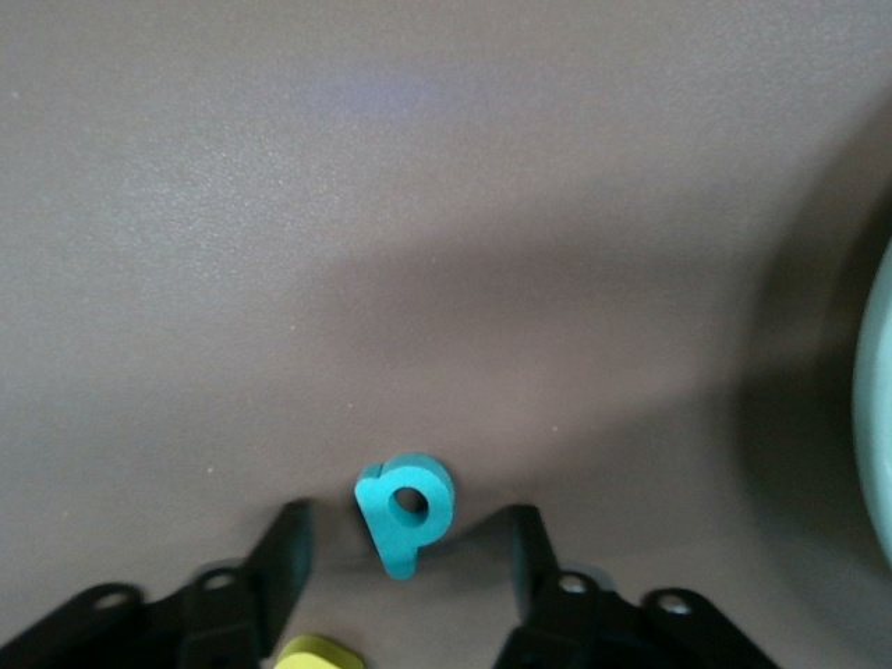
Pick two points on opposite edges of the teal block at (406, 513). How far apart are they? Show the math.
Real size ≈ 2.5 cm
Endpoints: (370, 529), (453, 495)
Size in the image = sqrt((453 - 370)^2 + (529 - 495)^2) = 90 px
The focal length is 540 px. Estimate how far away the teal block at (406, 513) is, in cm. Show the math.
Distance from the camera = focal length * real size / size in the image = 540 * 2.5 / 90 = 15.0 cm
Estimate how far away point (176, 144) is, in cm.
13.8
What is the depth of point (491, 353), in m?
0.144
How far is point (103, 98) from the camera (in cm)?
13.6
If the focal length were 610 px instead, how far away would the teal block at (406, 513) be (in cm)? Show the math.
Distance from the camera = focal length * real size / size in the image = 610 * 2.5 / 90 = 16.9 cm
